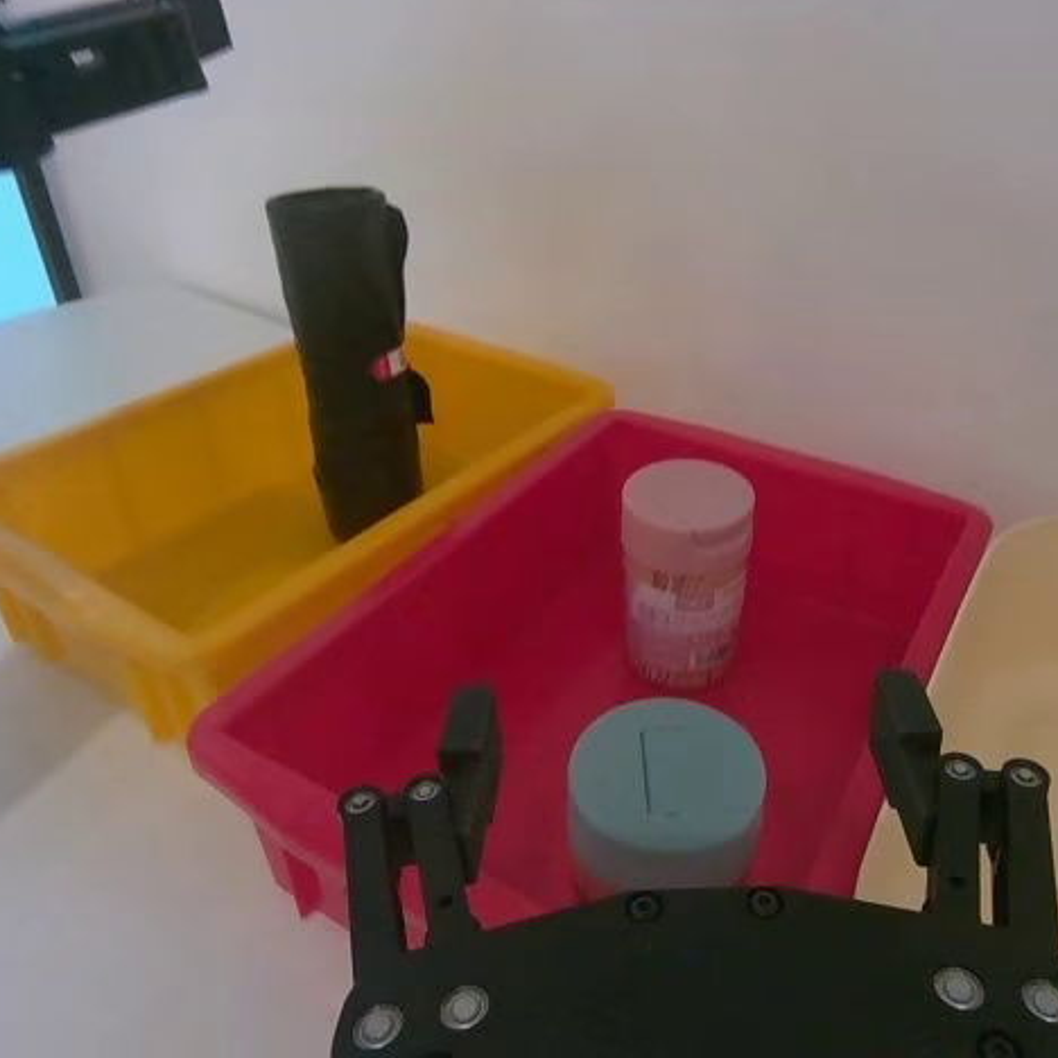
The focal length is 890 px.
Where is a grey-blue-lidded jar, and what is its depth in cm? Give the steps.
Pixel: (668, 774)
Opposite edges: (571, 802), (764, 785)
Span in pixels = sqrt((764 - 571)^2 + (802 - 785)^2) = 194 px
True span: about 4.7 cm
Distance = focal length * true span / span in pixels = 890 * 4.7 / 194 = 21.6 cm
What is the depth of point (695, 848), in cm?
20.3
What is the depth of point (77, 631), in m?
0.291
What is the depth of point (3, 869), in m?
0.286
